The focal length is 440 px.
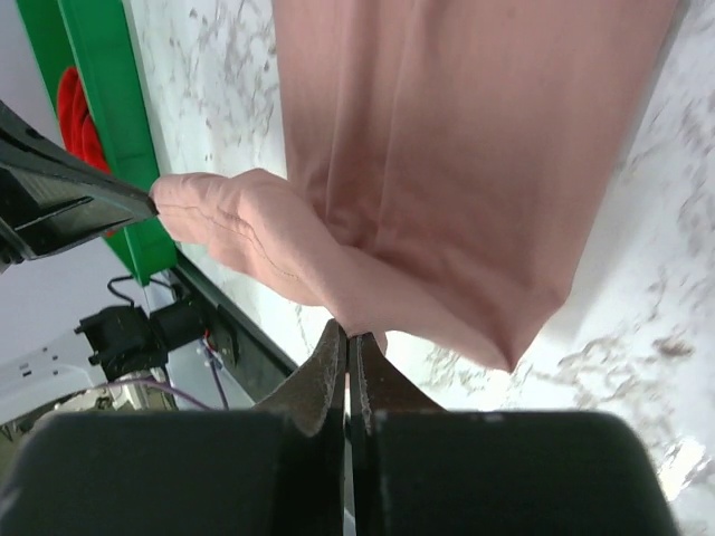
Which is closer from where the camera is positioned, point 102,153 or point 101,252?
point 102,153

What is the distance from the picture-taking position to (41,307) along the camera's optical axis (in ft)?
2.540

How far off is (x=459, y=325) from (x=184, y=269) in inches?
20.04

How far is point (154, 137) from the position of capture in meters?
0.536

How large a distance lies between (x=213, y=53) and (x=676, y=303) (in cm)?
36.4

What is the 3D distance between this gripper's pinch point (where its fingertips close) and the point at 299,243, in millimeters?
45

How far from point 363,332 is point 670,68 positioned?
5.28 inches

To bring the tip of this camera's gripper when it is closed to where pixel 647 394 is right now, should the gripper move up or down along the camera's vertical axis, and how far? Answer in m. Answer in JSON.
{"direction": "down", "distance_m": 0.034}

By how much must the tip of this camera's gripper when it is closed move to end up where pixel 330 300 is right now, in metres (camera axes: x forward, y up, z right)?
(0.002, 0.010, -0.007)

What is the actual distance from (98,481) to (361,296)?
122 millimetres

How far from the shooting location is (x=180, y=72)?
16.52 inches

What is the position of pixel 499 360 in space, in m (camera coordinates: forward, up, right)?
(0.215, -0.045, 0.071)

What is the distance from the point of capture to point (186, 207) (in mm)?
252

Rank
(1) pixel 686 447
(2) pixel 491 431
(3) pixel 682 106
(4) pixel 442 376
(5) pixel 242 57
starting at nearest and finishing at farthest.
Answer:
(2) pixel 491 431
(3) pixel 682 106
(1) pixel 686 447
(4) pixel 442 376
(5) pixel 242 57

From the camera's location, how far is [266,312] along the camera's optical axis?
0.469m

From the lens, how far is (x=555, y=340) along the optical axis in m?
0.213

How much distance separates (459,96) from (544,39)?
43 mm

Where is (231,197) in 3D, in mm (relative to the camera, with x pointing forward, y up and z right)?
(216, 36, -61)

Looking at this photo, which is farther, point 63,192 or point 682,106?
point 63,192

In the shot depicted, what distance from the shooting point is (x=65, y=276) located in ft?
2.556

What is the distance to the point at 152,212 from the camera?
272 millimetres

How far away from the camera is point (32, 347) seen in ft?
2.585

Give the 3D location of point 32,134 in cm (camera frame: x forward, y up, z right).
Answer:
(26.1, 8.1, -19.5)

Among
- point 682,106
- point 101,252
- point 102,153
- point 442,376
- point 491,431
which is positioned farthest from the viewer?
point 101,252

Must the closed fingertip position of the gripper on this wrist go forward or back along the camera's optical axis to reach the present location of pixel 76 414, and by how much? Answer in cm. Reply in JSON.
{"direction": "back", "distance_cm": 11.5}

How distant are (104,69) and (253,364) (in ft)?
1.234

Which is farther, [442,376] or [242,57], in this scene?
[242,57]
